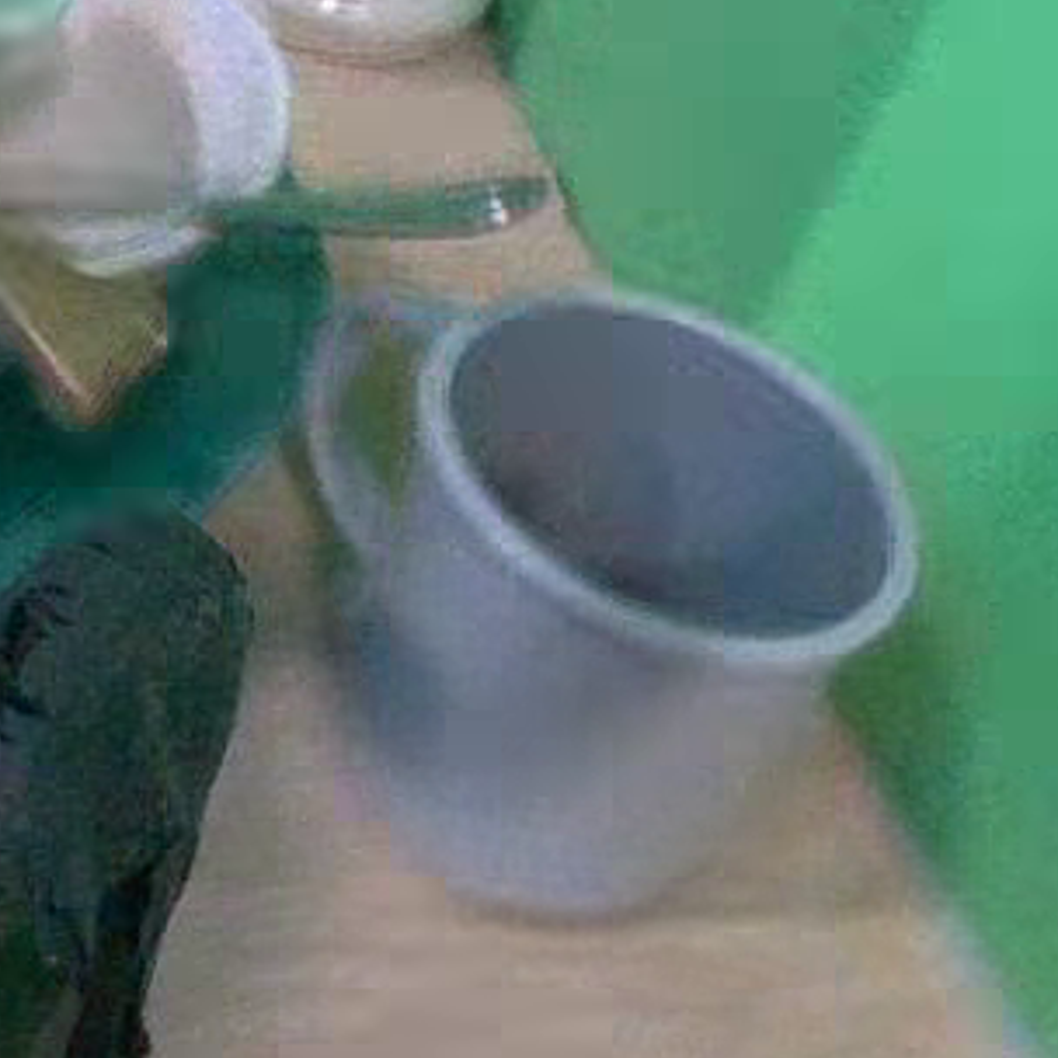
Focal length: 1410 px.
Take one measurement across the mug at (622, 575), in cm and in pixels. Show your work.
Real size: about 10.0 cm
Endpoints: (575, 288), (674, 882)
Size in the image = sqrt((674 - 575)^2 + (882 - 288)^2) = 602 px
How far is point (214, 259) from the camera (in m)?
0.284
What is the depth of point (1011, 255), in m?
0.245
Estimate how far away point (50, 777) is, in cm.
6.9
